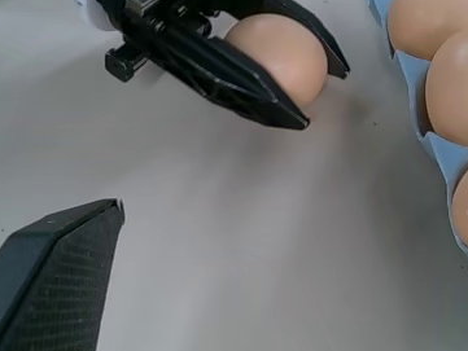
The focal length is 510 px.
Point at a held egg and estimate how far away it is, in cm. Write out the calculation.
Location: (278, 56)
Edges: (247, 17), (323, 85)
Size in the image = √((323 − 247)² + (85 − 17)²) = 102 px
Real size ≈ 4.4 cm
Depth = focal length × real size / size in the image = 510 × 4.4 / 102 = 22.0 cm
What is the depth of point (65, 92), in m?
0.253
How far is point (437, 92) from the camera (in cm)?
17.7
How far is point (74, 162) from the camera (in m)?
0.225
